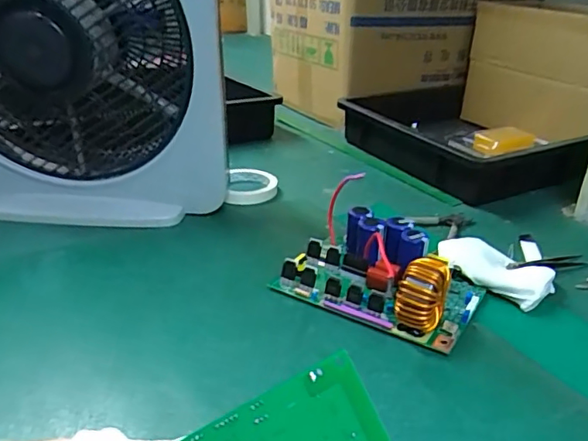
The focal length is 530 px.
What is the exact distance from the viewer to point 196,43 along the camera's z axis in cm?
57.1

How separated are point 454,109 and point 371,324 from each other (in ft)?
2.557

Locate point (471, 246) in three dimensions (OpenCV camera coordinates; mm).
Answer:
(211, 31, 613)

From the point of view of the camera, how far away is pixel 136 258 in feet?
1.974

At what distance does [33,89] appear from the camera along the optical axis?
1.960 feet

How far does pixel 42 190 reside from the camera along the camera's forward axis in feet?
2.227

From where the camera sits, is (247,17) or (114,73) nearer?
(114,73)

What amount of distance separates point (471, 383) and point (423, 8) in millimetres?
797

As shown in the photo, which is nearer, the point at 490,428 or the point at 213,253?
the point at 490,428

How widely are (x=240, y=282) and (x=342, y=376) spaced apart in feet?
1.075

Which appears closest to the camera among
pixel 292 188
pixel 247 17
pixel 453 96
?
pixel 292 188

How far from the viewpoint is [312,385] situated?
245 mm

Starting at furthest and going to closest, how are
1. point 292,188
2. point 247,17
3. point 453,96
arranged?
point 247,17
point 453,96
point 292,188

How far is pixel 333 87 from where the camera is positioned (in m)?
1.143

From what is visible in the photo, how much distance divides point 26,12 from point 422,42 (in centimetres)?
69.6

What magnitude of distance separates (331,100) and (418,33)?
0.831 feet

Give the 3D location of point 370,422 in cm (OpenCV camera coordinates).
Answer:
(3.3, 8.9, 22.6)

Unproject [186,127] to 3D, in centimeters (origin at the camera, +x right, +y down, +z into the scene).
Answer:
(-12.7, -11.1, 65.3)

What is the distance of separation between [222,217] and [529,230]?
1.370 feet

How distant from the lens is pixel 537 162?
0.776m

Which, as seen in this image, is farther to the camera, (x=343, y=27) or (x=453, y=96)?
(x=453, y=96)

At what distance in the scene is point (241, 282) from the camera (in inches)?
22.14

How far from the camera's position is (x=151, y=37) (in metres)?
0.699
